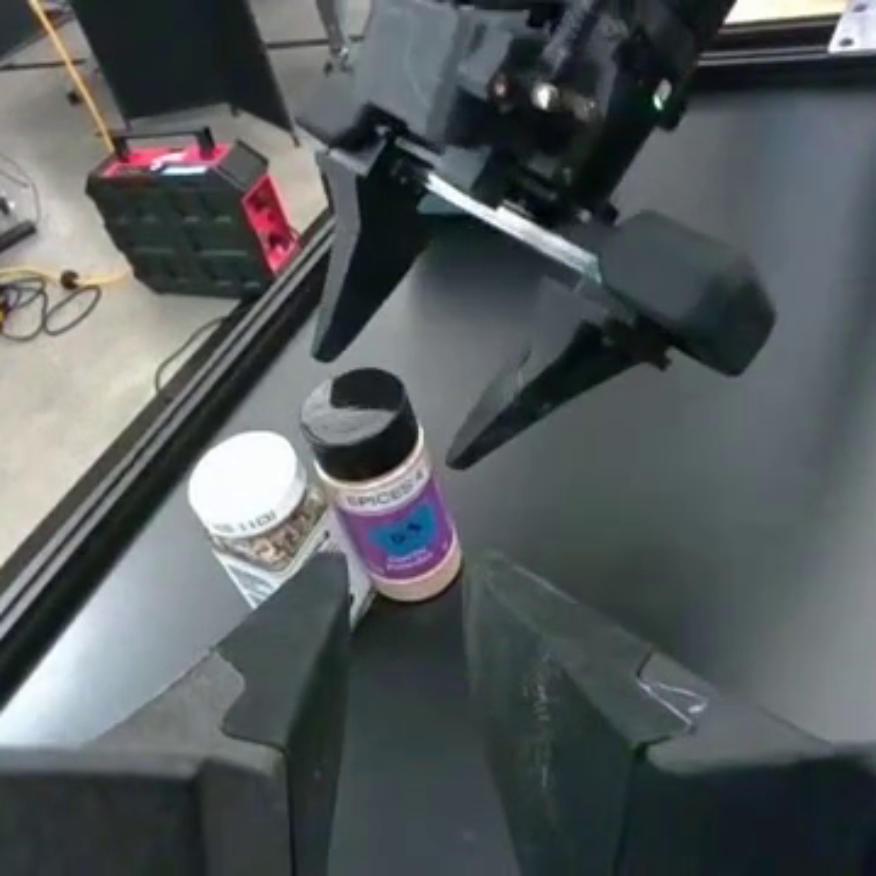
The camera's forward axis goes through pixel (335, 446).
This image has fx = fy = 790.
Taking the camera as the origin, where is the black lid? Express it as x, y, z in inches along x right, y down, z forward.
(0.4, -0.5, 11.9)

